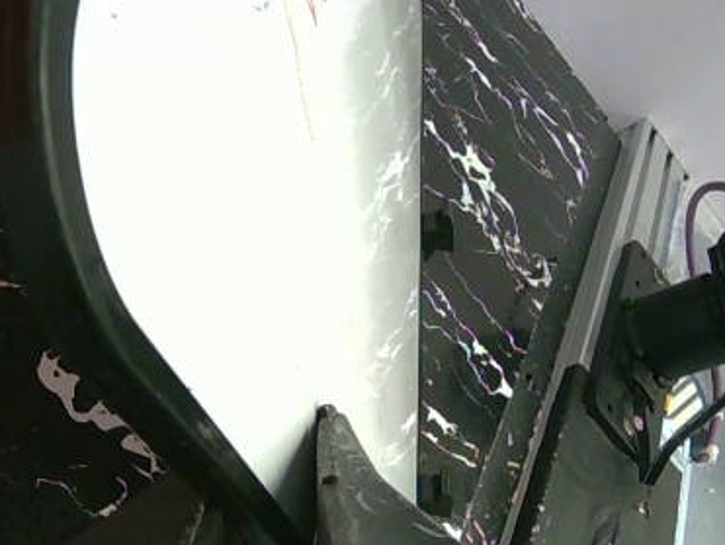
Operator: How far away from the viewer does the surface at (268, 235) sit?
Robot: Approx. 4.6 inches.
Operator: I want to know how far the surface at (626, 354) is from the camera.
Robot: Approx. 21.3 inches.
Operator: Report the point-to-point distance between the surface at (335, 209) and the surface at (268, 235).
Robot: Approx. 2.1 inches.
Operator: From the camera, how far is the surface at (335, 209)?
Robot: Approx. 6.6 inches.
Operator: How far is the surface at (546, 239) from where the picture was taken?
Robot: Approx. 22.0 inches.
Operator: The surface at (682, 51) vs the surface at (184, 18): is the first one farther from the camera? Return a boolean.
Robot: True
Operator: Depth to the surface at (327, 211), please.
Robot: Approx. 6.3 inches.
